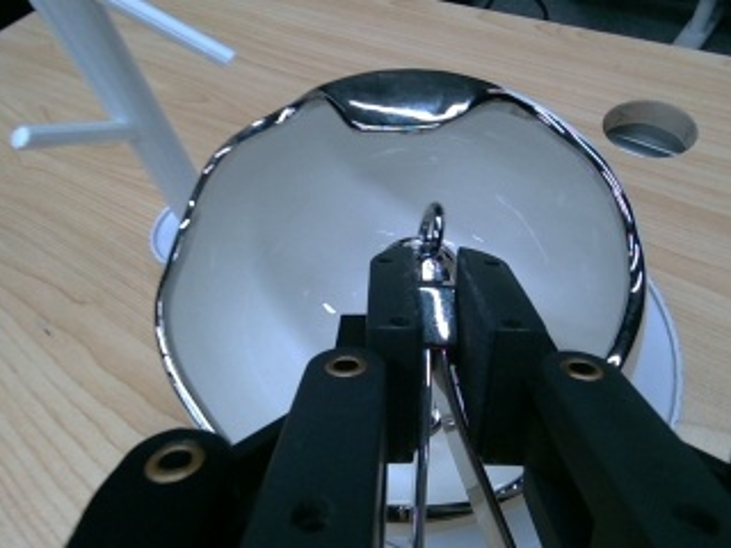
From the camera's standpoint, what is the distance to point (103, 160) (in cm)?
33.6

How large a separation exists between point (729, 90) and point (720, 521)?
0.319 meters

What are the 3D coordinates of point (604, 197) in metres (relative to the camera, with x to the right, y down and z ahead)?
(0.061, -0.020, 0.123)

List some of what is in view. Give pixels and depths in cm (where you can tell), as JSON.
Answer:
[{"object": "ring", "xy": [432, 220]}, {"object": "bowl", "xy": [288, 240], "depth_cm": 19.3}]

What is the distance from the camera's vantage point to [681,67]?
293mm

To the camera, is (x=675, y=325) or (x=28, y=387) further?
(x=28, y=387)

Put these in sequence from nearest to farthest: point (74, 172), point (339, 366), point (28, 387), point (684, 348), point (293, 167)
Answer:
point (339, 366)
point (293, 167)
point (684, 348)
point (28, 387)
point (74, 172)

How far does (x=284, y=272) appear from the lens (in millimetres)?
196

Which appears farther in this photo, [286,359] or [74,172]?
[74,172]

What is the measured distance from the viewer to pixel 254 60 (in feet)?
1.238

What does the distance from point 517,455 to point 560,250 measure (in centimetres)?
8.5

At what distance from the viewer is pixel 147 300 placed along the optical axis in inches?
10.22

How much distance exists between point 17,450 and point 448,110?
9.10 inches

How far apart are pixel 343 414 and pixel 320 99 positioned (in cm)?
10.2

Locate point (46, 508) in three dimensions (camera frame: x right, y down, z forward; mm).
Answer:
(-128, 94, 206)

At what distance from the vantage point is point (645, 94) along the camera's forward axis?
0.285 m

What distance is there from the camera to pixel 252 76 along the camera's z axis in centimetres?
36.4

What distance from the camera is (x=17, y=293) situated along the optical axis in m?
0.279
